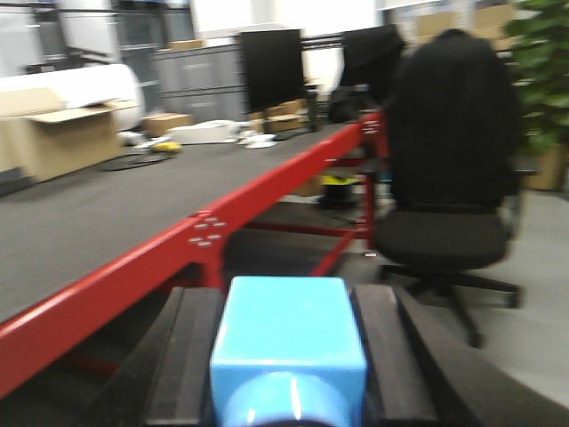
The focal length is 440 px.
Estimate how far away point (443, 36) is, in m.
1.86
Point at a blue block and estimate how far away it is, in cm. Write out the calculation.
Location: (289, 359)
Edge pixels: (212, 351), (363, 351)
Apparent span = 363 − 212 = 151 px
Physical span ≈ 2.9 cm
Depth = focal length × physical span ÷ apparent span = 440 × 2.9 ÷ 151 = 8.5 cm
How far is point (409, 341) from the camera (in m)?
0.09
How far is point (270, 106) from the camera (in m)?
1.96
